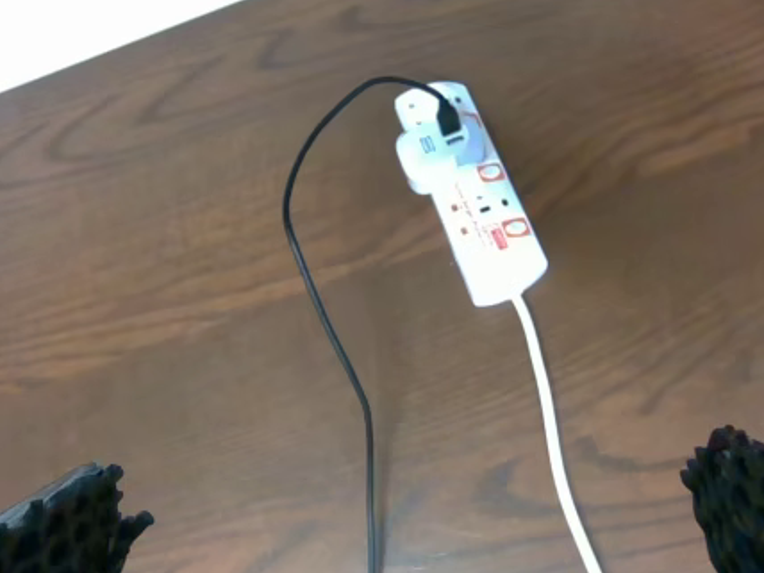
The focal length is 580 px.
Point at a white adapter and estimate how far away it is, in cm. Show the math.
Pixel: (454, 168)
Edge pixels: (436, 206), (505, 173)
Size in the image = sqrt((505 - 436)^2 + (206 - 173)^2) = 76 px
Physical size: about 6.6 cm
Distance from the camera = focal length * physical size / size in the image = 580 * 6.6 / 76 = 50.4 cm
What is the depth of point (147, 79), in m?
0.609
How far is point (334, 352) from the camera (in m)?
0.480
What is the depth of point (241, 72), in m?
0.592
